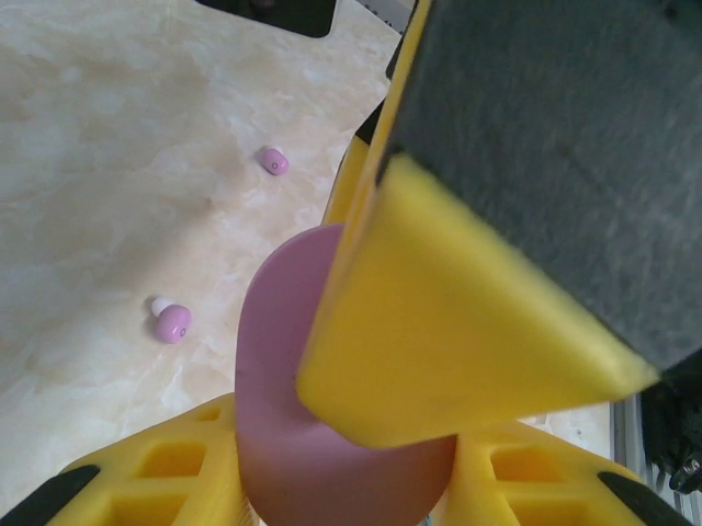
Q: What's the range from the camera to the pink charging case at pixel [280, 373] in inches? A rough figure will do.
A: 3 inches
Q: What's the range from the camera to point [313, 79] in inches? A rough figure will do.
A: 16 inches
Q: What's the range from the camera to point [67, 334] in inches? A rough figure will do.
A: 8 inches
Q: What's the range from the camera to point [329, 458] in inches? A rough figure will do.
A: 3 inches
Q: What's the range from the camera to point [67, 284] in inches? A rough figure will do.
A: 9 inches
Q: What's the range from the camera to point [170, 441] in inches? A rough figure will do.
A: 3 inches
Q: Does point [611, 481] lie farther from the camera than point [648, 48]? Return a boolean.
A: true
